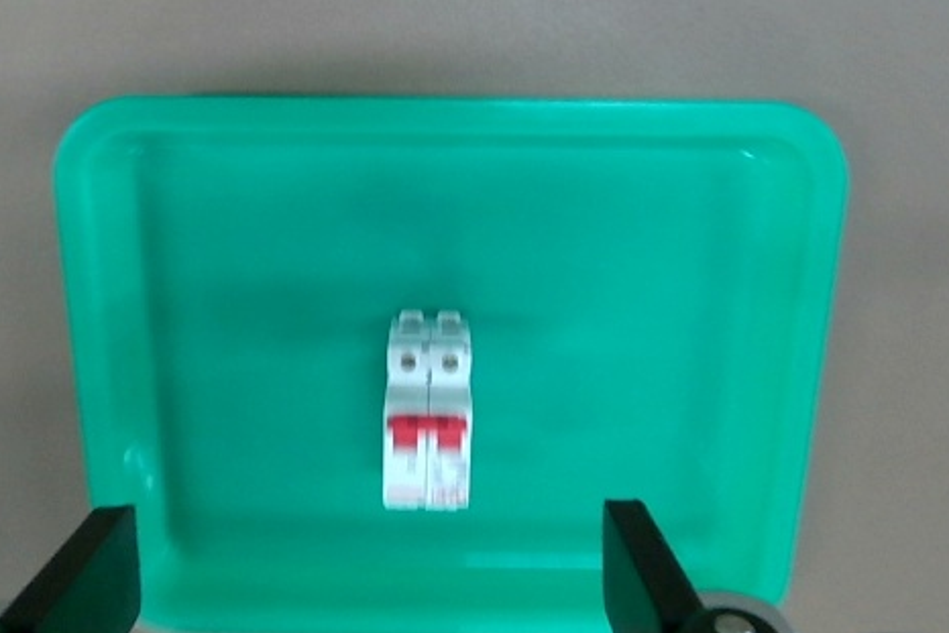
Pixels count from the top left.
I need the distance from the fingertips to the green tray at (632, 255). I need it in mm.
223 millimetres.
